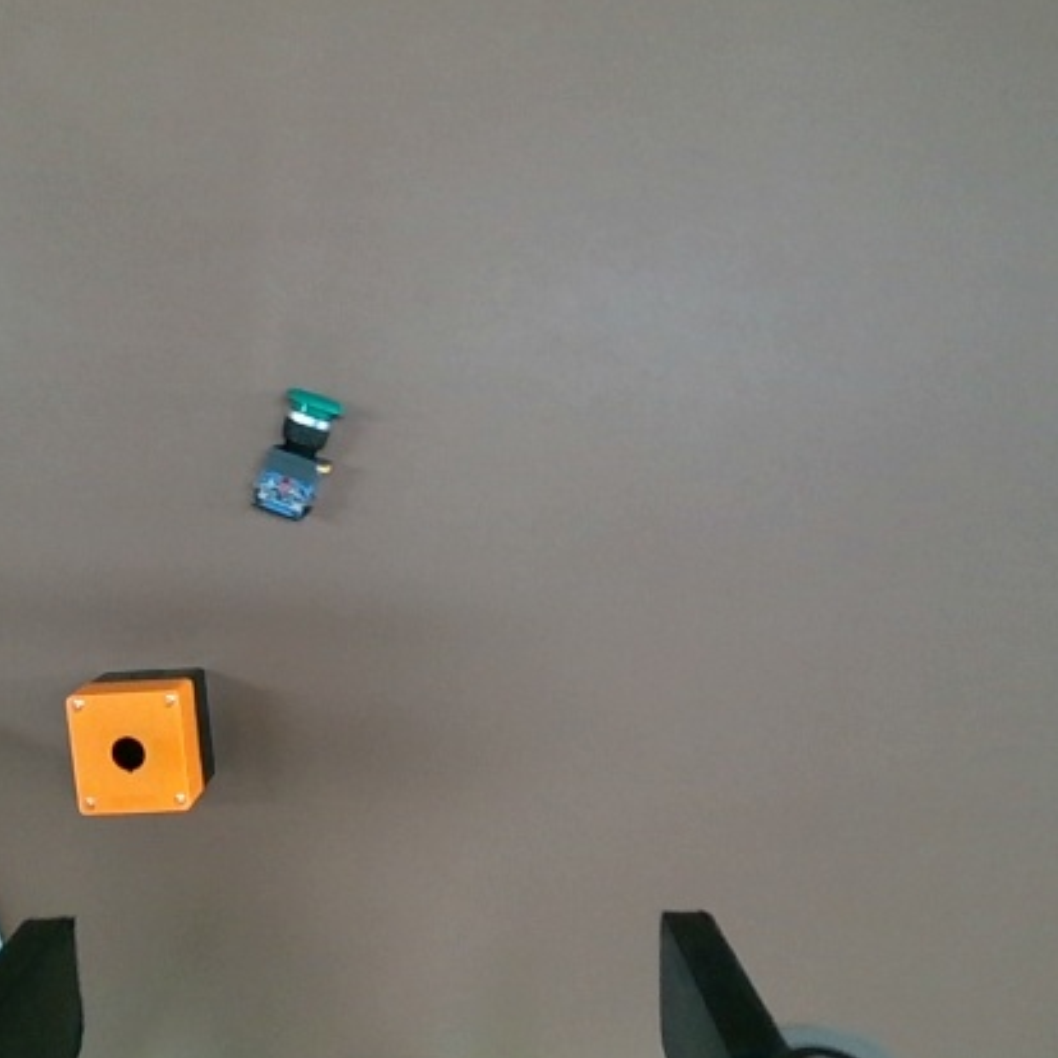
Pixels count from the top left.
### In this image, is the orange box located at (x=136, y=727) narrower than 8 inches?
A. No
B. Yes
B

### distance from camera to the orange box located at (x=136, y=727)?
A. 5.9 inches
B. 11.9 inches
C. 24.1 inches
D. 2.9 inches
C

